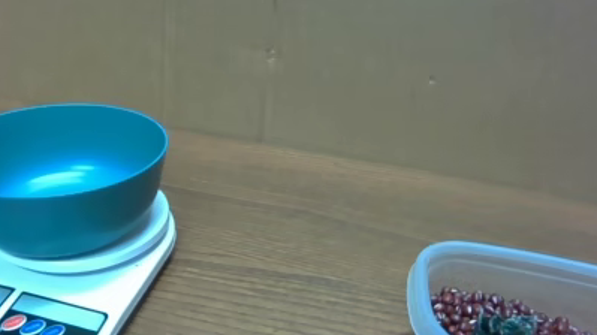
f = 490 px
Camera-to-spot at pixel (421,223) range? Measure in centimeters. Approximately 51.1 centimetres.
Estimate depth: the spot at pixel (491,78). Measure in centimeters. Approximately 57.9 centimetres.
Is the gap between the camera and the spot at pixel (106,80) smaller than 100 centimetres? Yes.
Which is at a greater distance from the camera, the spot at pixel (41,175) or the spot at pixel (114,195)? The spot at pixel (41,175).
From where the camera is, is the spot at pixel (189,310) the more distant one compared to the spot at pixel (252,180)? No.
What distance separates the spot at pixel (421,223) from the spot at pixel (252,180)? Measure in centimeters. Approximately 18.5 centimetres.
